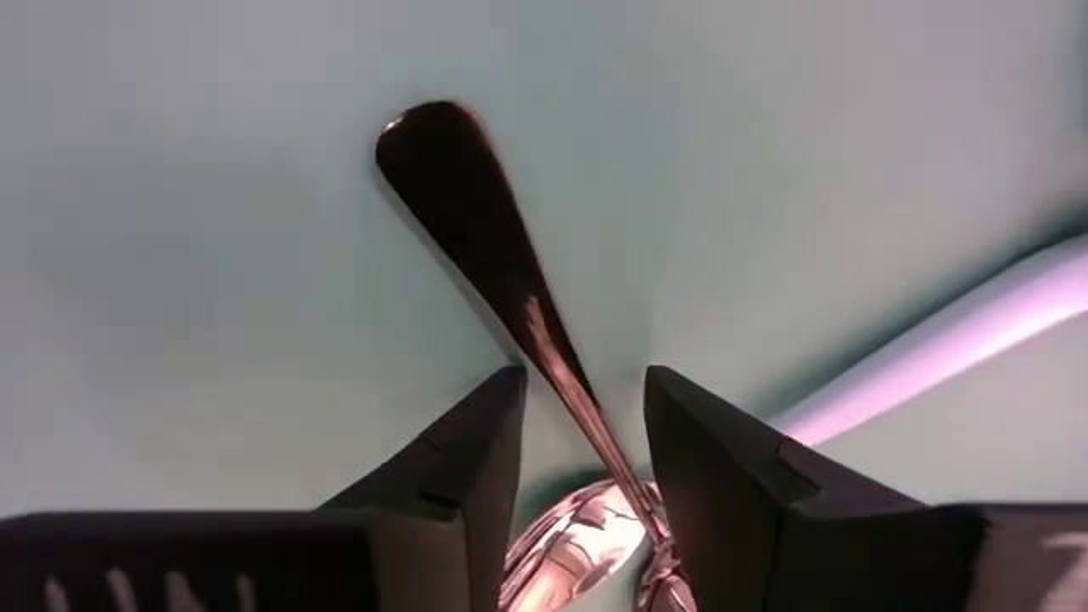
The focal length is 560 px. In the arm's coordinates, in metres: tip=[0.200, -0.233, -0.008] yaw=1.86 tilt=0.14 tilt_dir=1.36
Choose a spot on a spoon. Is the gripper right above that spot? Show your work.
Spoon: pixel (439, 167)
Where the gripper would land: (599, 403)
Gap right in the picture ≈ -0.028 m
Gap up in the picture ≈ 0.048 m
Picture right, in the arm's axes = (cos(yaw), sin(yaw)) = (cos(1.86), sin(1.86)) = (-0.285, 0.958)
Picture up, in the arm's axes = (-sin(yaw), cos(yaw)) = (-0.958, -0.285)
Move = gap right * picture right + gap up * picture up = -0.028 * (-0.285, 0.958) + 0.048 * (-0.958, -0.285) = (-0.038, -0.041) m
Goal = tip + move = (0.200, -0.233) + (-0.038, -0.041) = (0.162, -0.274) m
Distance to move = sqrt((-0.038)^2 + (-0.041)^2) = 0.056 m
Lined up (within 0.02 m)? 0.056 >= 0.02, so no
